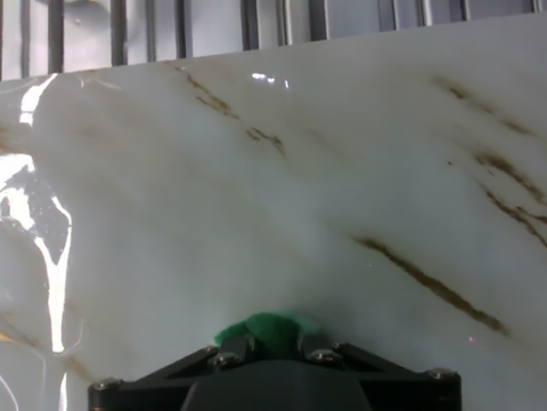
The spot at pixel (422, 75) is at a depth of 0.287 metres.
The spot at pixel (357, 251) appears at a camera distance of 0.281 metres.
The spot at pixel (422, 75) and the spot at pixel (357, 251) are 0.105 metres apart.
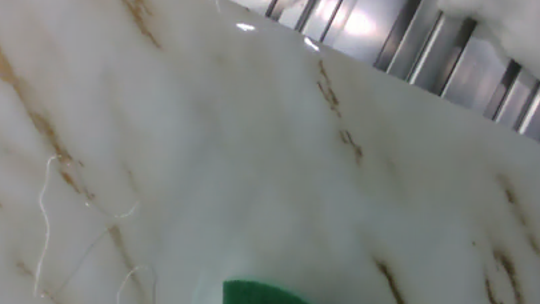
The spot at pixel (258, 30) is at a depth of 0.403 metres.
The spot at pixel (315, 216) appears at a camera distance of 0.394 metres.
The spot at pixel (315, 216) and the spot at pixel (223, 292) are 0.079 metres apart.
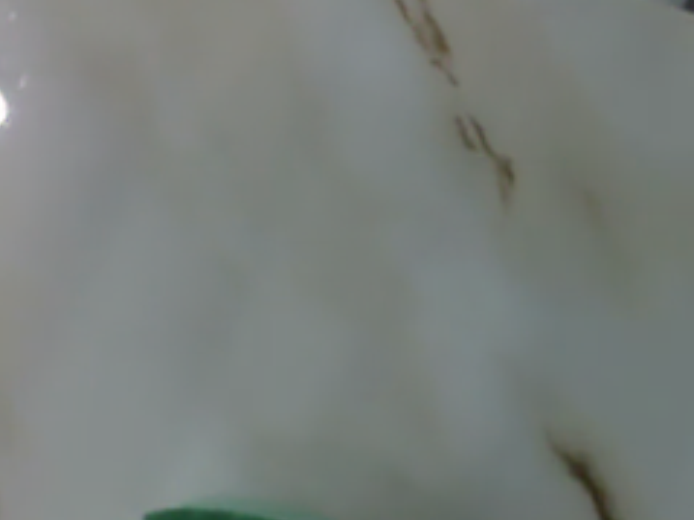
The spot at pixel (558, 408) is at a depth of 0.328 metres.
The spot at pixel (82, 111) appears at a camera distance of 0.349 metres.
The spot at pixel (315, 62) and the spot at pixel (558, 408) are 0.109 metres apart.
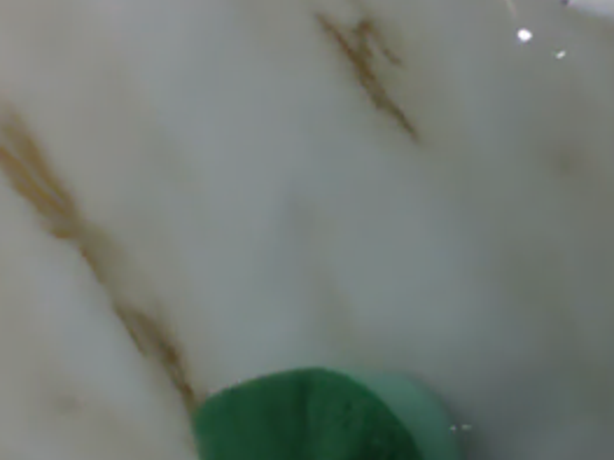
The spot at pixel (92, 449) is at a depth of 0.290 metres.
The spot at pixel (253, 262) appears at a camera distance of 0.285 metres.
The spot at pixel (87, 215) and the spot at pixel (281, 297) are 0.058 metres apart.
